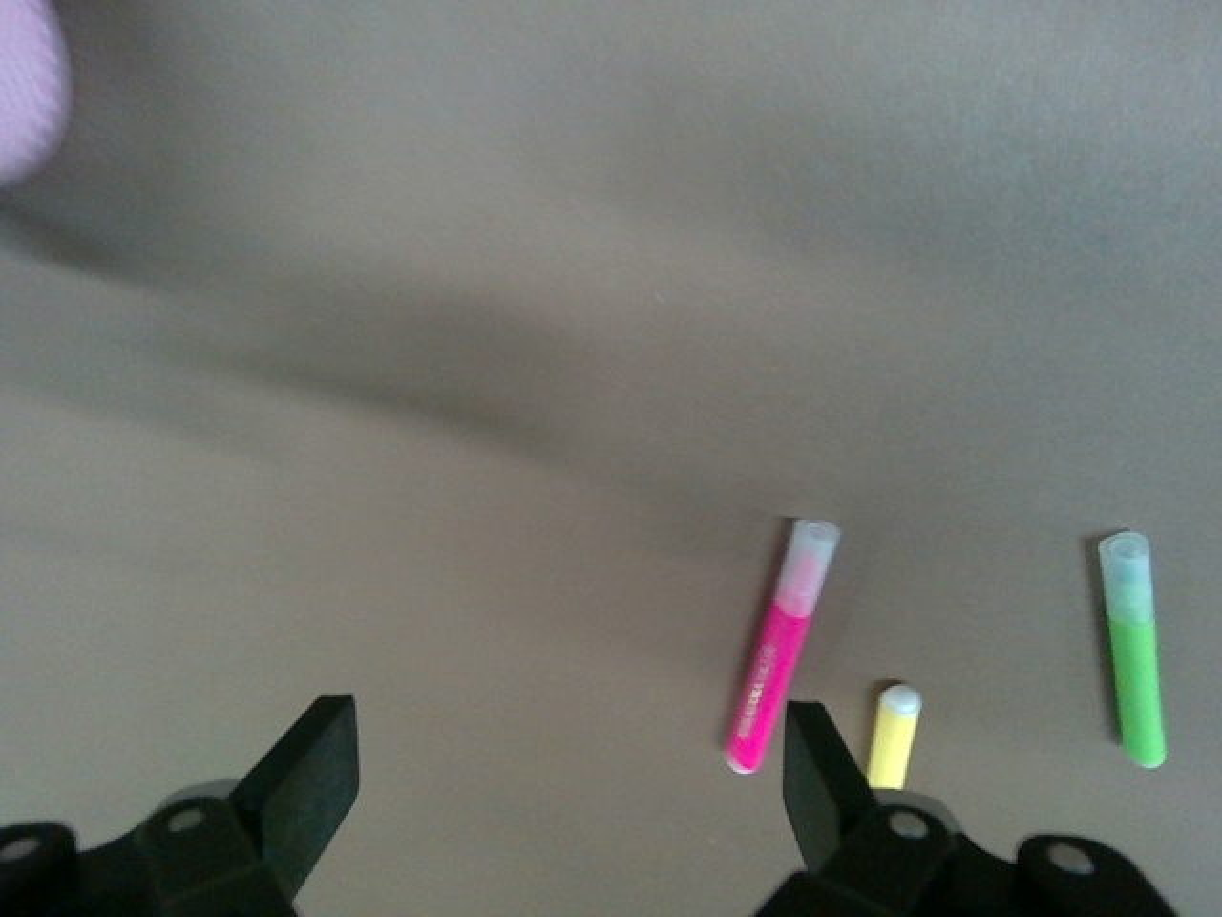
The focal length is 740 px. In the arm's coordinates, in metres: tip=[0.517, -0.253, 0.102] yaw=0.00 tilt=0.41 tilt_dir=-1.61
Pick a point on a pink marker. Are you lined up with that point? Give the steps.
Pink marker: at (812, 543)
Going straight down, the gripper lands at: (591, 492)
Gap right in the image ≈ 0.080 m
Gap up in the image ≈ -0.020 m
Image right, in the arm's axes = (cos(yaw), sin(yaw)) = (cos(0.00), sin(0.00)) = (1.000, 0.000)
Image up, in the arm's axes = (-sin(yaw), cos(yaw)) = (0.000, 1.000)
Move = gap right * image right + gap up * image up = 0.080 * (1.000, 0.000) + (-0.020) * (0.000, 1.000) = (0.080, -0.020) m
New position = tip + move = (0.517, -0.253) + (0.080, -0.020) = (0.597, -0.273) m
Length of the move = sqrt(0.080^2 + (-0.020)^2) = 0.082 m
Lined up (within 0.02 m)? 0.082 >= 0.02, so no
